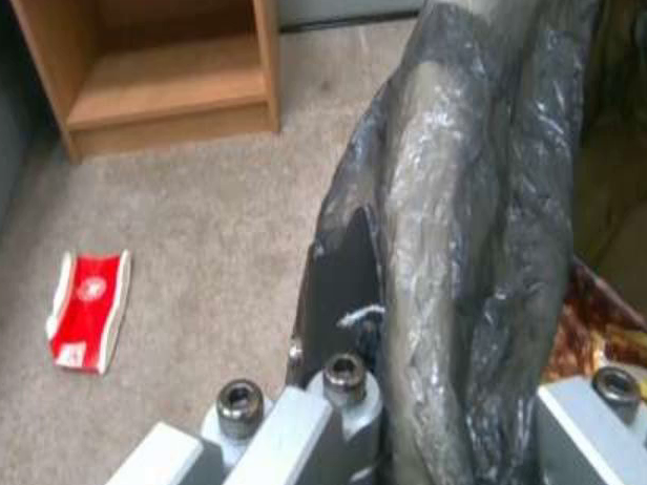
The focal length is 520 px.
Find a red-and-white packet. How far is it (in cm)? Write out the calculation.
Pixel: (91, 291)
Edges: (53, 298), (122, 316)
Apparent size = sqrt((122 - 53)^2 + (316 - 298)^2) = 71 px
True size ≈ 10.6 cm
Distance = focal length * true size / apparent size = 520 * 10.6 / 71 = 77.6 cm
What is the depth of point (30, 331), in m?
0.733
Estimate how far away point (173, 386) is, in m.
0.654
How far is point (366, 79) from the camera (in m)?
1.035
